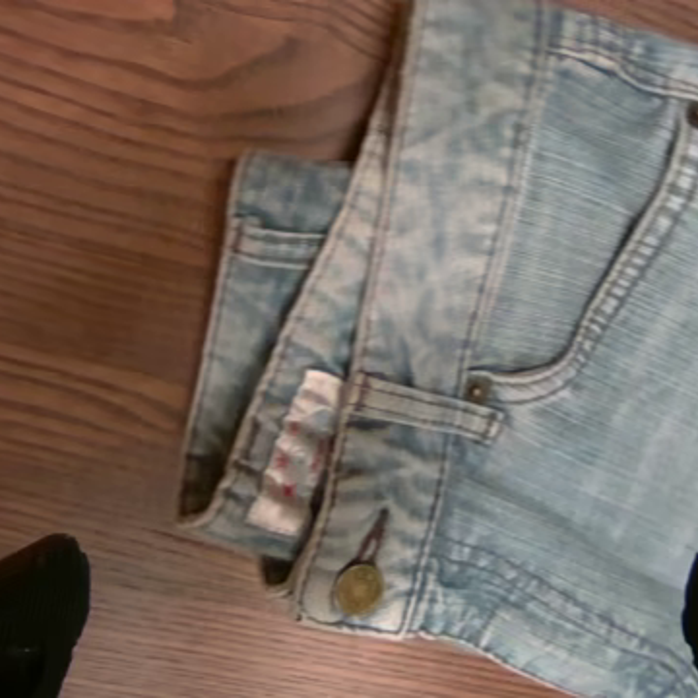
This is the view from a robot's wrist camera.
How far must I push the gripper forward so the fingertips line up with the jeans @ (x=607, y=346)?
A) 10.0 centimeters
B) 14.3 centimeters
B
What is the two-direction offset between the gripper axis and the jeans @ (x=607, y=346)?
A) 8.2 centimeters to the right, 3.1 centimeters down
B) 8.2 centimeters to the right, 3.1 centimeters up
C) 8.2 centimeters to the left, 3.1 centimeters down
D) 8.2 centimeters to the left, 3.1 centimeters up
A
